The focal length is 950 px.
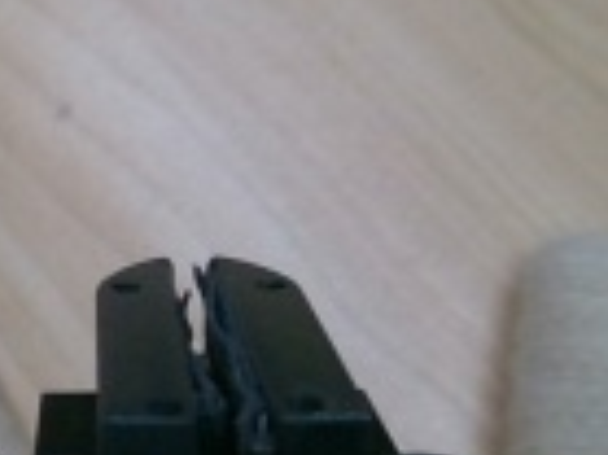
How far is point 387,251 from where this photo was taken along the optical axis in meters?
0.19

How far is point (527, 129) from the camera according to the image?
215mm

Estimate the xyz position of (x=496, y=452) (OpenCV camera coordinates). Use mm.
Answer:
(34, 41, 180)

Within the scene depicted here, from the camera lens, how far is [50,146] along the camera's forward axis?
0.621ft

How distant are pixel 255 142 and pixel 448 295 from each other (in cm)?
4.9

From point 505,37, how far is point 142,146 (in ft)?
0.28

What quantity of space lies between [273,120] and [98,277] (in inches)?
2.04

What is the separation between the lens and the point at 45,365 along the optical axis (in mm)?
168

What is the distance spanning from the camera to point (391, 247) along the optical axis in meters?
0.20

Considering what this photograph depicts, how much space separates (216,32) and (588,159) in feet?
0.27

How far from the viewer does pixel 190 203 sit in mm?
190

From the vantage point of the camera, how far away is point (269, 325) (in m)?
0.09

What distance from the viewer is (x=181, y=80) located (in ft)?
0.67

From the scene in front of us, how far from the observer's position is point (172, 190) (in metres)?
0.19

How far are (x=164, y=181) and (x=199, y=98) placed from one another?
2.2 centimetres

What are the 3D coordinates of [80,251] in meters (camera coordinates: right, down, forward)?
(-0.043, 0.005, 0.180)

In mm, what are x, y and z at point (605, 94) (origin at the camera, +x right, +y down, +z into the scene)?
(63, -28, 224)
